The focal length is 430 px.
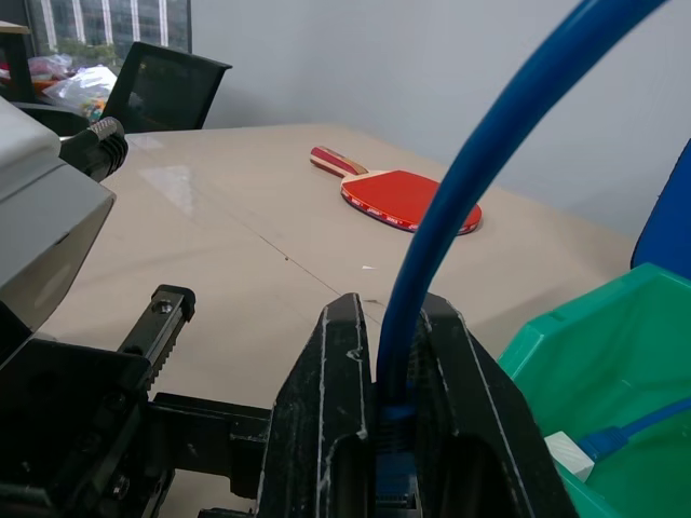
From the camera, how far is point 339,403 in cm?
6.1

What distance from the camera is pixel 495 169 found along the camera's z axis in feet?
0.19

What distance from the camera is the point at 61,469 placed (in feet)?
0.29

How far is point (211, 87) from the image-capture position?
870mm

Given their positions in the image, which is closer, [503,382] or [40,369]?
[503,382]

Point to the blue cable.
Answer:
[475,183]

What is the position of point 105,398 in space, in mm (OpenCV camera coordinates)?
(-58, 35, 105)

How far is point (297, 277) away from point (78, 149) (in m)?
0.21

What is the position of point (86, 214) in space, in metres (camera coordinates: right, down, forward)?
(-0.051, -0.009, 0.085)

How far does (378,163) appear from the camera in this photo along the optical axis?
0.63 m

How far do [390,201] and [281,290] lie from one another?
21.0 centimetres

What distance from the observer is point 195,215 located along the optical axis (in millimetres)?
397

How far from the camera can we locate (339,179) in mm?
543

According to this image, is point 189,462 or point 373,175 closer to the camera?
point 189,462

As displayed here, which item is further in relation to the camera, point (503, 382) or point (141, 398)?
point (141, 398)

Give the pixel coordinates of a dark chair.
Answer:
(168, 91)

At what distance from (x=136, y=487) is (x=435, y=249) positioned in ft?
0.36

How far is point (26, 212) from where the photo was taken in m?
0.08

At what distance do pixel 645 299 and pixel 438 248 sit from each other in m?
0.23
